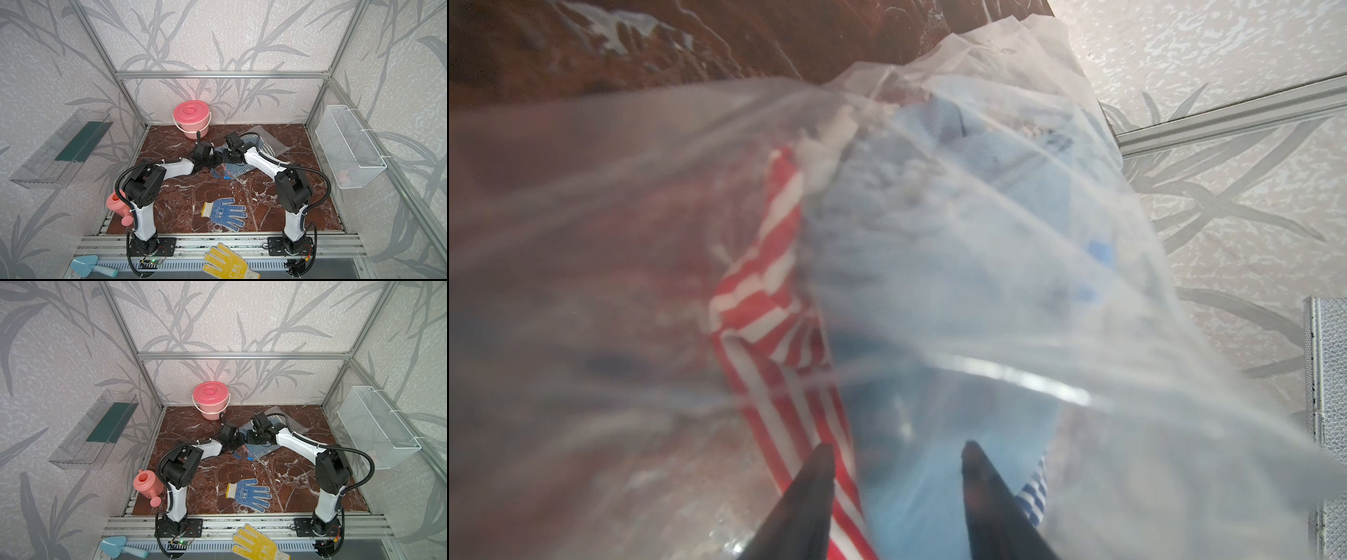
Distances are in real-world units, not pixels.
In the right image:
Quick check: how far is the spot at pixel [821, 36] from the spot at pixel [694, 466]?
roughly 16.1cm

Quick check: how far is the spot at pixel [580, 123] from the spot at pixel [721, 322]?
roughly 6.3cm

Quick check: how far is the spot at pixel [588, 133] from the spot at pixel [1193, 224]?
roughly 71.7cm

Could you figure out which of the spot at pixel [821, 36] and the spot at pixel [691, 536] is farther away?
the spot at pixel [821, 36]

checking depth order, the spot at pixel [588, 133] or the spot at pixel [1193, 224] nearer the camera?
the spot at pixel [588, 133]

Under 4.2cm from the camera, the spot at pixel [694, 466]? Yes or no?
no

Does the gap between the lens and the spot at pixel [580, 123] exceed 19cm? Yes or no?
no

